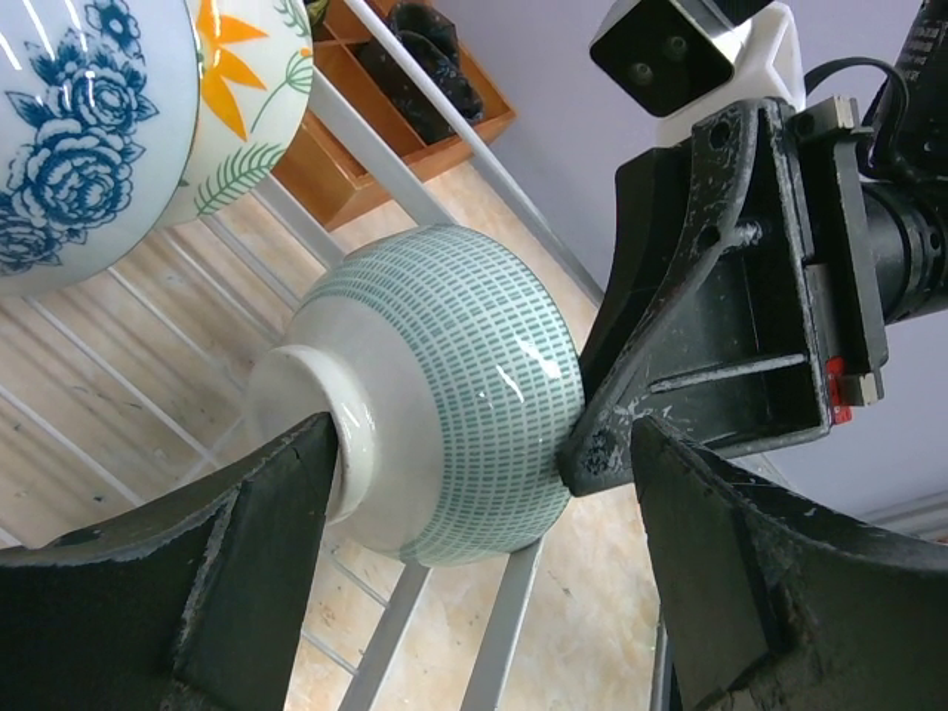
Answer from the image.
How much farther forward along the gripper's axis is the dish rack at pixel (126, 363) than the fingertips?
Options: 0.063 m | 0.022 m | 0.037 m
0.063 m

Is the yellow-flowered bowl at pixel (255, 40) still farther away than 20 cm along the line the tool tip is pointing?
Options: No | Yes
No

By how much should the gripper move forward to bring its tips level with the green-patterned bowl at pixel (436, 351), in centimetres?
1.3 cm.

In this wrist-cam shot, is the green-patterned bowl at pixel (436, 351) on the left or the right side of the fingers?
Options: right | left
left

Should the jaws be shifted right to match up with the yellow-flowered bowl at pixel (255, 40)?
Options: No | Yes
No

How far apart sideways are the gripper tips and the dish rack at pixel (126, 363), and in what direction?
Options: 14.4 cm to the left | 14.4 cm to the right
14.4 cm to the left

